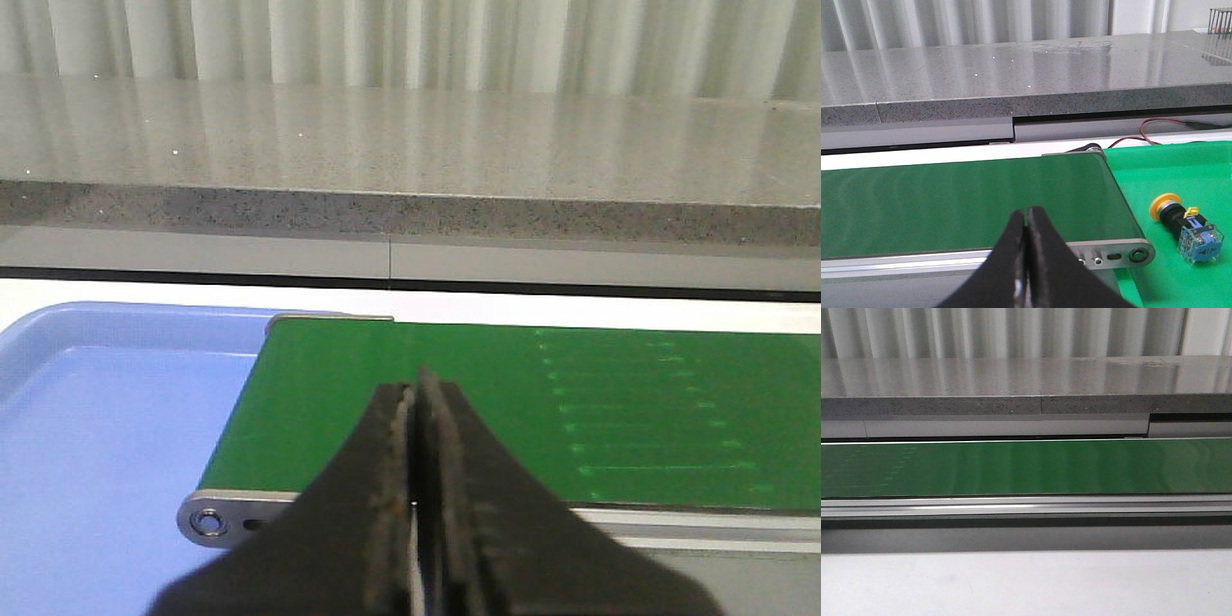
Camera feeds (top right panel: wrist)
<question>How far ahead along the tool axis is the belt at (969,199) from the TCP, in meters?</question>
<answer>0.163</answer>
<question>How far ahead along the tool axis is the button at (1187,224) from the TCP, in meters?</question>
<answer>0.149</answer>
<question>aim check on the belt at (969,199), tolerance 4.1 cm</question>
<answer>no</answer>
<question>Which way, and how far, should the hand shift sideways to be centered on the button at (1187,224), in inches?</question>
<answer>right 5.8</answer>
